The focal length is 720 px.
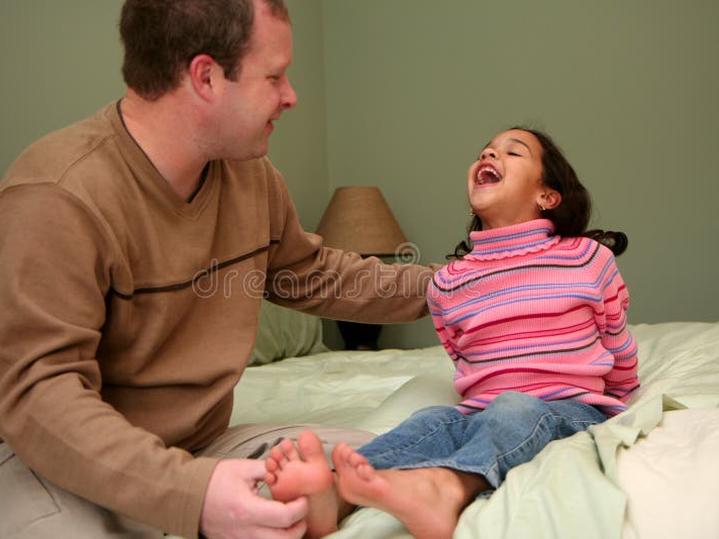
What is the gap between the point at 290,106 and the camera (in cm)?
117

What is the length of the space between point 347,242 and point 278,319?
67 cm

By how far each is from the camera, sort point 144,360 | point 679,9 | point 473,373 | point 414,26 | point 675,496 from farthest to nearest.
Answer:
point 414,26, point 679,9, point 473,373, point 144,360, point 675,496

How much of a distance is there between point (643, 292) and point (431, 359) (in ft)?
4.11

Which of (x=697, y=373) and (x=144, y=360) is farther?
(x=697, y=373)

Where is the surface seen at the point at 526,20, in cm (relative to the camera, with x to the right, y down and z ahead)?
(73, -108, 313)

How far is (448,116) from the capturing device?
3.33m

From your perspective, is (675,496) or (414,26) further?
(414,26)

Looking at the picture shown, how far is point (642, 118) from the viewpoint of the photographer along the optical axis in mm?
2951

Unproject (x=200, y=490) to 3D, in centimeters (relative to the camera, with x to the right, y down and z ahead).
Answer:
(-18, 25, 79)

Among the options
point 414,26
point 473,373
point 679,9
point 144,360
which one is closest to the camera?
point 144,360

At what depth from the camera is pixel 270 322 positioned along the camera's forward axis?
7.94 feet

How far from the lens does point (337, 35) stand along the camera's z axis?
359 cm

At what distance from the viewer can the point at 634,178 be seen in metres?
2.99

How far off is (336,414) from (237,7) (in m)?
0.93

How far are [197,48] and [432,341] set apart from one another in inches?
102

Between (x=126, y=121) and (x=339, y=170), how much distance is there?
8.43 feet

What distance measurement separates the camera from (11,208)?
93 cm

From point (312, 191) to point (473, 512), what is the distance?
9.00 feet

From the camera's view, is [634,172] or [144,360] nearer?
[144,360]

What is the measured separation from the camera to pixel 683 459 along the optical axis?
86 centimetres

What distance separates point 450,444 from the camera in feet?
3.61

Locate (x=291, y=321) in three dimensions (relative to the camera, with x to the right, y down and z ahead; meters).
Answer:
(-0.25, 0.19, 2.57)
